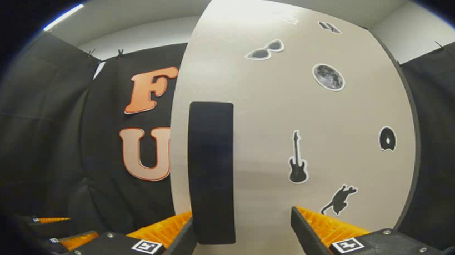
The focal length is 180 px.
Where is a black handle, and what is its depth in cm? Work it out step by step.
Pixel: (211, 172)
Endpoints: (188, 173), (233, 173)
Size in pixels = 233 - 188 = 45 px
Physical size ~ 3.2 cm
Depth = focal length * physical size / size in pixels = 180 * 3.2 / 45 = 12.8 cm
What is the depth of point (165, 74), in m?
0.759
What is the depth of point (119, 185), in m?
0.669
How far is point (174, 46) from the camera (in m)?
0.800
